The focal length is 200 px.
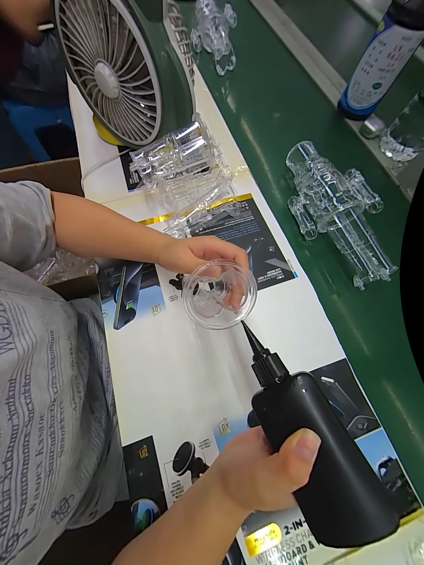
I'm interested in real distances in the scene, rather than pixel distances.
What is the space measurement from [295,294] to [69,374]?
33.6cm

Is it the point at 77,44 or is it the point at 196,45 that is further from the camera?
the point at 196,45

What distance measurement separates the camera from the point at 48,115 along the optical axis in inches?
35.46

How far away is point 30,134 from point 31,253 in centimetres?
114.7

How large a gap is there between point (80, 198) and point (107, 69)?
19.4 centimetres

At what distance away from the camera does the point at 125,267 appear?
33.6cm

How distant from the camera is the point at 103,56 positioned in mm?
290

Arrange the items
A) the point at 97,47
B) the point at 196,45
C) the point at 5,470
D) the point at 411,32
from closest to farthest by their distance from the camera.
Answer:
the point at 5,470
the point at 97,47
the point at 411,32
the point at 196,45

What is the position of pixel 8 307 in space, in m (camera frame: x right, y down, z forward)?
(-0.222, 0.027, 0.214)

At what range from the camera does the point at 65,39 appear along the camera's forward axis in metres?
0.30

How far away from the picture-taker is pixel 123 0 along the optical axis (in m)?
0.23

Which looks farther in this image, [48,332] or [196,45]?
[196,45]

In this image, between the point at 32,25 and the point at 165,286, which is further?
the point at 32,25

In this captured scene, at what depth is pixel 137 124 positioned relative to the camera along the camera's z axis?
0.35m

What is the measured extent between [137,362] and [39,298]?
16.5 centimetres

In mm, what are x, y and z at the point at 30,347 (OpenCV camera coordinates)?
(-193, 69, 208)

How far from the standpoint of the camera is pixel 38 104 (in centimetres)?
86.3

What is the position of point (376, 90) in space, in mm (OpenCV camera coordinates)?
(356, -414, 423)

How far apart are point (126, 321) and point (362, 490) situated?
300mm

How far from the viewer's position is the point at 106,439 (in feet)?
1.08

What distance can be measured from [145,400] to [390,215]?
70.7 centimetres

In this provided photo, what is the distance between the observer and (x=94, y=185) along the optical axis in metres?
0.39

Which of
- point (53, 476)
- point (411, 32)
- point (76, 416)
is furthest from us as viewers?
point (411, 32)
